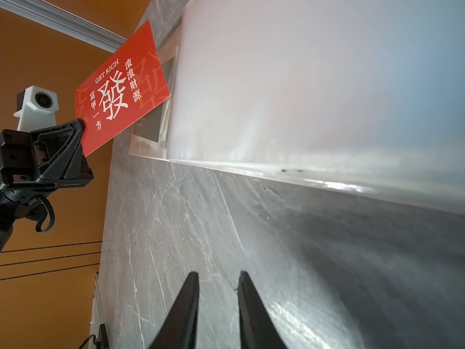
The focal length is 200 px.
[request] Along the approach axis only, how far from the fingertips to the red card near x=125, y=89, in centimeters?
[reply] 17.7 centimeters
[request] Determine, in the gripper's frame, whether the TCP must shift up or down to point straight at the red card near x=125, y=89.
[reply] Up
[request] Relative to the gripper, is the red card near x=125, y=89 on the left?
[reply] Yes
